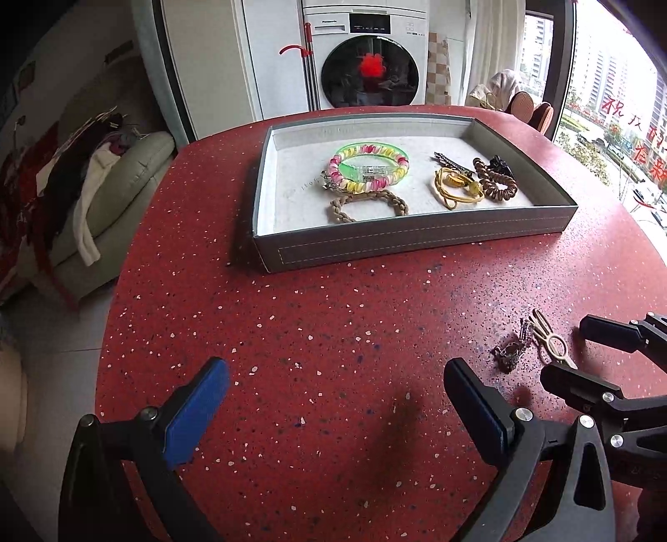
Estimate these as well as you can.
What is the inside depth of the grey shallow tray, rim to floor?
Roughly 32 millimetres
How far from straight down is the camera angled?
Roughly 39°
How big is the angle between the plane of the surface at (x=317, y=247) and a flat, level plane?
Roughly 89°
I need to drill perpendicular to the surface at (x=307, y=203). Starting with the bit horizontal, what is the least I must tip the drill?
Roughly 89°
